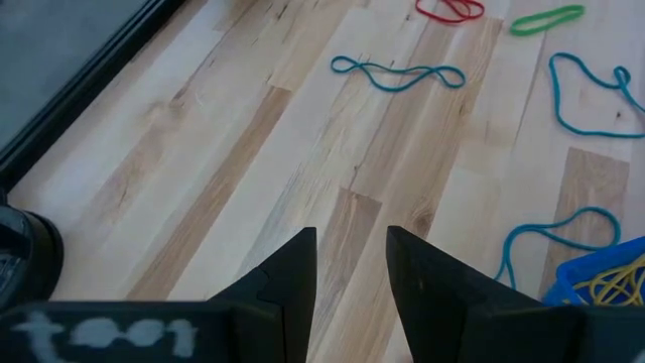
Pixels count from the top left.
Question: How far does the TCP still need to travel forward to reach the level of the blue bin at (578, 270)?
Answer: 73 mm.

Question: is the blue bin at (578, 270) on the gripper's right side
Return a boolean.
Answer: True

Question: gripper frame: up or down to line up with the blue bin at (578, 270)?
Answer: Down.

